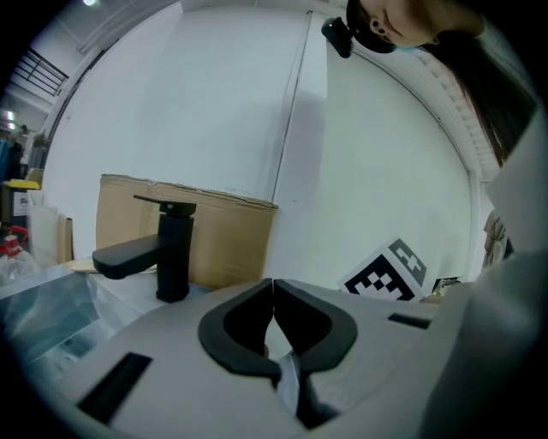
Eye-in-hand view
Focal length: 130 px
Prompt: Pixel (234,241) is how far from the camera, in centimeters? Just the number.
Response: 26.8

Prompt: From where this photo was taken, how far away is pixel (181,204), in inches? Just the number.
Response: 6.4

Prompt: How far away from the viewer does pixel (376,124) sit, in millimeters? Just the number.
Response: 573

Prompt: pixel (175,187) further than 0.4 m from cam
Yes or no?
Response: no

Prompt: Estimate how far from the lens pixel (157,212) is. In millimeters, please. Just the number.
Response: 250

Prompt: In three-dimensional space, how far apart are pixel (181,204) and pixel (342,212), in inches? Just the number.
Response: 23.3

